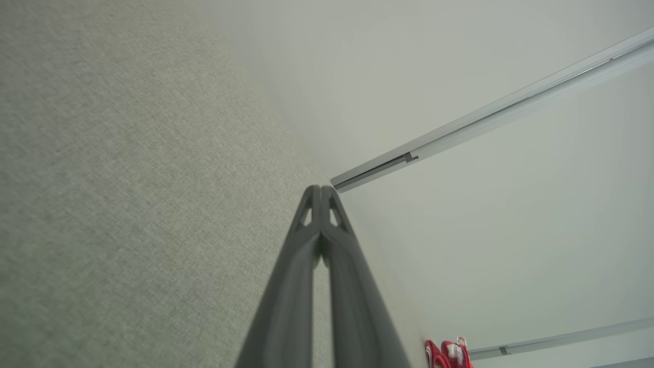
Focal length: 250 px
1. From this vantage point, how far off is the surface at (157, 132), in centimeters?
About 18.3 centimeters from the camera.
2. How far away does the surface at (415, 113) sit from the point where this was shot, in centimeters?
63.8 centimeters, roughly.
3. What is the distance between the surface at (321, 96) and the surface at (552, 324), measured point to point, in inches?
Around 49.5 inches, point to point.
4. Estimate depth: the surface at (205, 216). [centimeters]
18.6 centimeters, roughly.
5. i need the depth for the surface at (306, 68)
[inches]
The depth is 24.4 inches.
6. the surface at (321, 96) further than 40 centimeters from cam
Yes.
